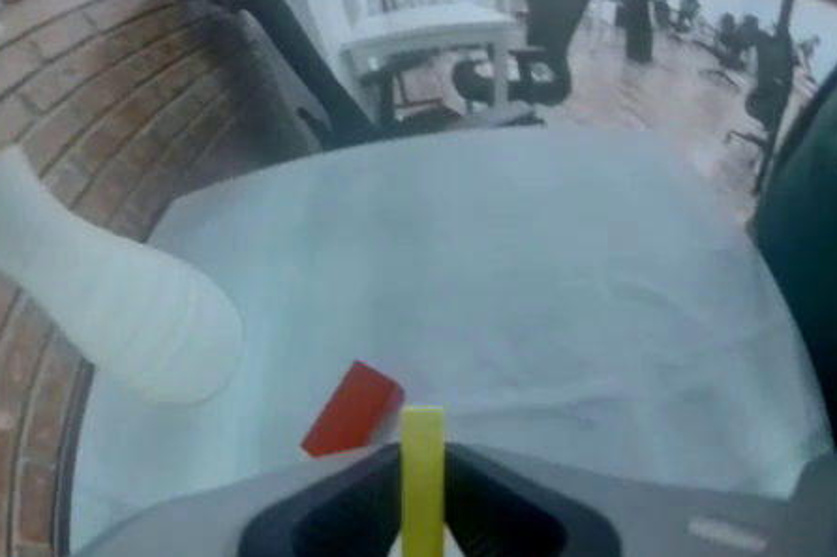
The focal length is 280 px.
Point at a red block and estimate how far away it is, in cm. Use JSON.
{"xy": [353, 407], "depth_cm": 15.5}
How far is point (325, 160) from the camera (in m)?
0.337
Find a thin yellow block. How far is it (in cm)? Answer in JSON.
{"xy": [425, 494], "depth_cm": 9.6}
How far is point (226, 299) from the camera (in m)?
0.205
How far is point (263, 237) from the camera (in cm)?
28.3
